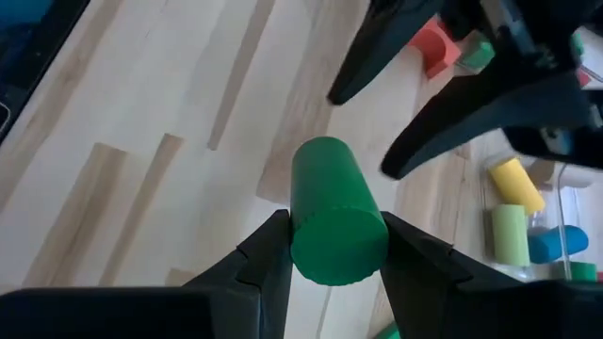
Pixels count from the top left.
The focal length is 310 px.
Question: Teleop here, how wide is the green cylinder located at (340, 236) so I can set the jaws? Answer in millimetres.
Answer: 27 millimetres

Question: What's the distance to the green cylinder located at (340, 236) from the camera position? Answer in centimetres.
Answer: 8.8 centimetres

